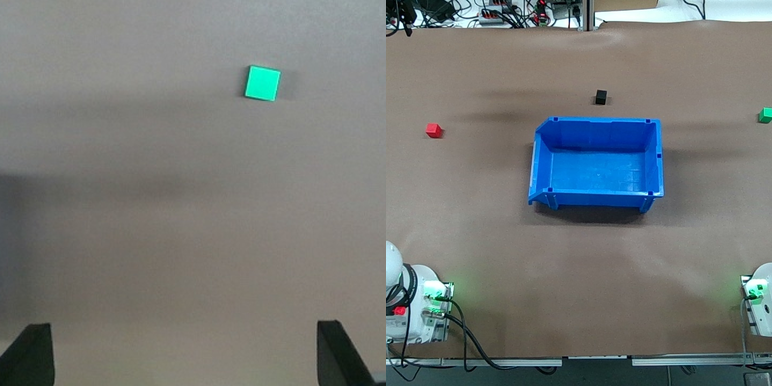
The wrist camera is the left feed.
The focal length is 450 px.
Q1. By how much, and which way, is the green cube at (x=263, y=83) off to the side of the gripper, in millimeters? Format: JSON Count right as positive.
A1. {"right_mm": 71}

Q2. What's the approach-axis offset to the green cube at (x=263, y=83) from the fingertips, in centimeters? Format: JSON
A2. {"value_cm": 37.3}

